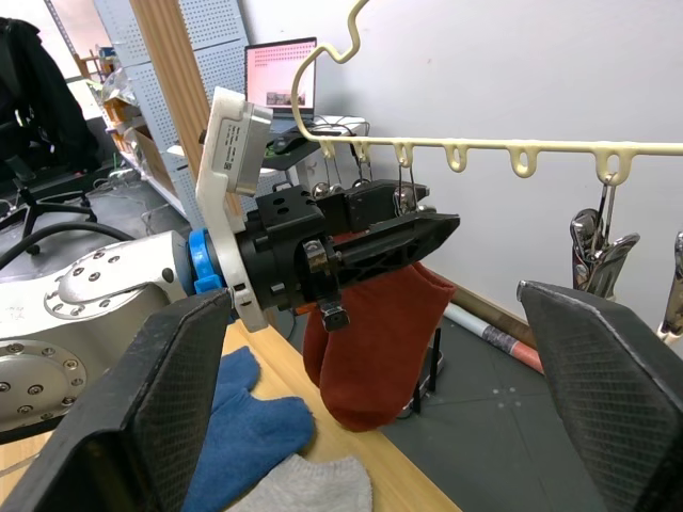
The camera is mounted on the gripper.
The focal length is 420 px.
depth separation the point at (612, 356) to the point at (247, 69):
138.3 centimetres
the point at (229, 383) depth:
41.2 centimetres
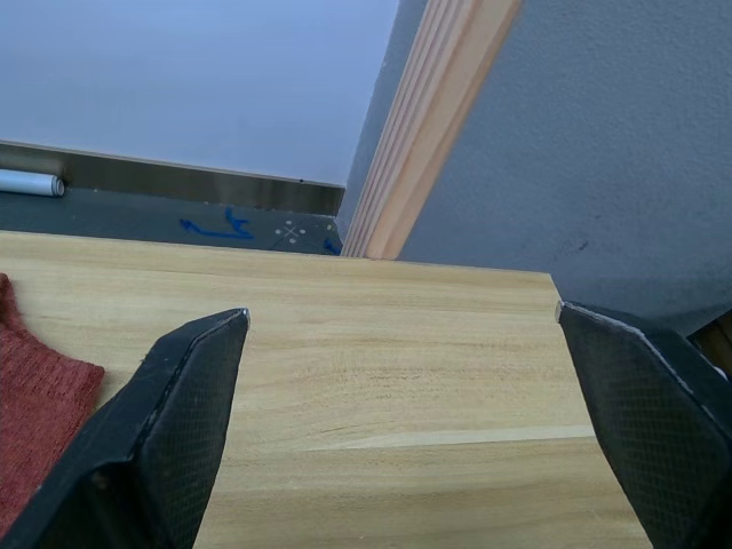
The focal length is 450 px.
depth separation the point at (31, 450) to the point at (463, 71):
5.4 centimetres
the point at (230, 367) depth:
9.3 centimetres
